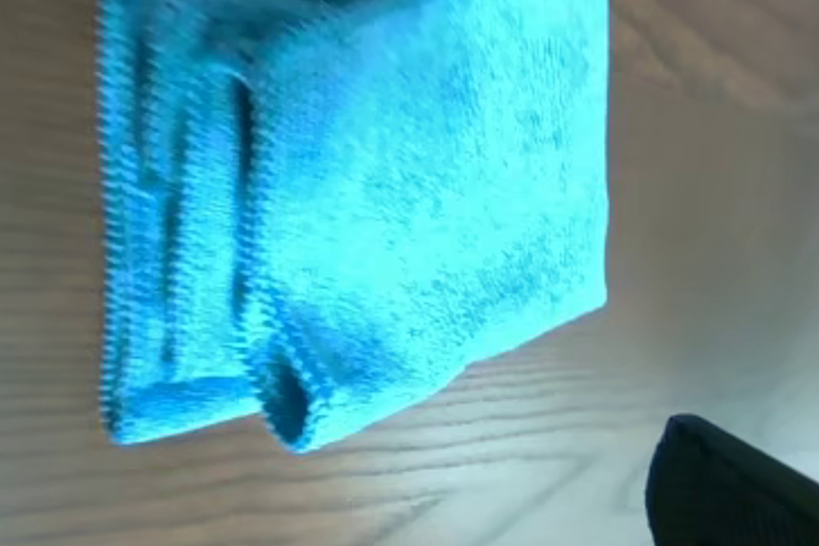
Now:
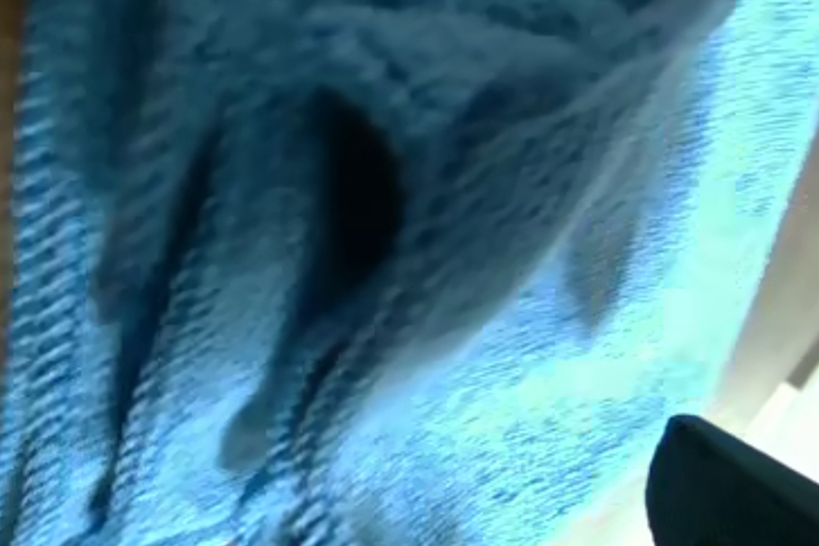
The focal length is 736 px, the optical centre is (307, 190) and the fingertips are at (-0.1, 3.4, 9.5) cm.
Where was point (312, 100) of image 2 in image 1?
[224, 80]
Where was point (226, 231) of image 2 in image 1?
[198, 148]
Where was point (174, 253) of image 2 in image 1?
[177, 164]
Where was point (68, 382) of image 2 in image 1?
[142, 264]
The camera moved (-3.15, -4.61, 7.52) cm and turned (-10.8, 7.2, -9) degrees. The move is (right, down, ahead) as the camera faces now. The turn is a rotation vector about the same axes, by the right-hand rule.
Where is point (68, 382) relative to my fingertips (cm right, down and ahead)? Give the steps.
In image 1: (142, 264)
Lens distortion: small
Corrected for the turn = (142, 264) rotated by (10.8, -7.2, 9) degrees = (42, 90)
Disparity in y = 90 - 382 = -292 px
Pixels from centre = 90 - 190 = -100 px
Depth = (focal length * move down - pixels from centre * move ahead) / disparity = (736 * (-4.61) - (-100) * 7.52) / (-292) = (-3392.96 - (-752)) / (-292) = -2640.96 / (-292) = 9.0 cm
Right of the camera = (x - centre x) * depth / focal length = (68 - 307) * 9.0 / 736 = -2.9 cm
Down from the camera = (y - centre y) * depth / focal length = (382 - 190) * 9.0 / 736 = 2.3 cm
From the fingertips = (right, down, depth) - fingertips = (-2.9, 2.3, 9.0) - (-0.1, 3.4, 9.5) = (-2.8, -1.1, -0.5) cm
Between the fingers? maybe
